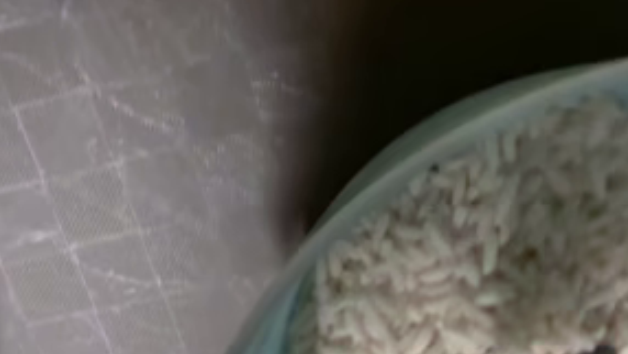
[request] How far back from the lens is the whitish rice scraps at (554, 311)?
[reply] 109mm
[request] Report the depth value at point (249, 29).
[reply] 110mm
[request] Point (82, 278): less than 260mm from camera?
[reply] yes
[request] From the camera, how far is point (359, 306)?
[reply] 109mm
[request] Camera-to-point (207, 139) range?
[reply] 115mm
